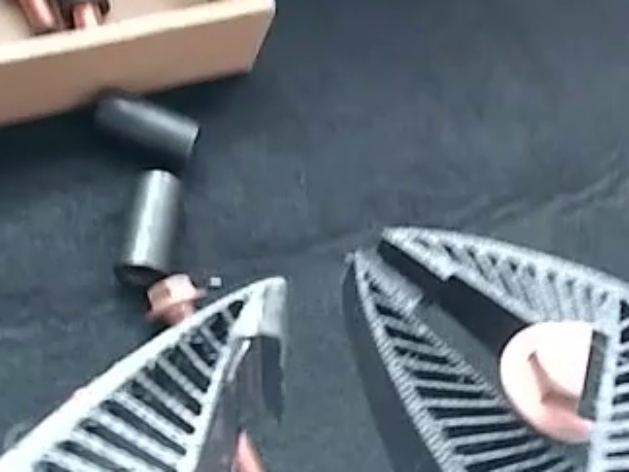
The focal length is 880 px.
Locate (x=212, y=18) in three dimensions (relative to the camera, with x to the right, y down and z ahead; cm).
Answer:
(-3.6, -7.6, 30.4)

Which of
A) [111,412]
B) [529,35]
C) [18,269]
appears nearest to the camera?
[111,412]

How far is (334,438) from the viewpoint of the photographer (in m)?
0.299

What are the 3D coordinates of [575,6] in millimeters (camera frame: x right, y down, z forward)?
(138, -121, 453)

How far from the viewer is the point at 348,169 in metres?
0.350

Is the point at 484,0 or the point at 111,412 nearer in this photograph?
the point at 111,412

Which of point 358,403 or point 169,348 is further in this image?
point 358,403

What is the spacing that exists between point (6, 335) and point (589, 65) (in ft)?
1.000

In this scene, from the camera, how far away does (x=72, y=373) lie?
275mm

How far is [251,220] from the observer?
323 mm

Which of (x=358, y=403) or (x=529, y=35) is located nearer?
(x=358, y=403)

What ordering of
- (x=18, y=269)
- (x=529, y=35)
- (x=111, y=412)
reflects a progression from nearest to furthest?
(x=111, y=412) → (x=18, y=269) → (x=529, y=35)

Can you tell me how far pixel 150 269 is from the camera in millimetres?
288

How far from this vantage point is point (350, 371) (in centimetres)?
31.2

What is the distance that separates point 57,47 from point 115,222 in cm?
6.2

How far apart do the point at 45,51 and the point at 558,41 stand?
0.266 m

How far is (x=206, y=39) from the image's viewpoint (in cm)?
31.5

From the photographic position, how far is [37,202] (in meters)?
0.296

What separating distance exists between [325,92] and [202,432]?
274 mm

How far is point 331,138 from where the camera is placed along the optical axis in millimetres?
353

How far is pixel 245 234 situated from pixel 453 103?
125mm

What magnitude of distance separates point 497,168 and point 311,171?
3.53 inches

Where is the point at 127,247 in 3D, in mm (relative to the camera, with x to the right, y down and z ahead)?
(-61, 4, 290)
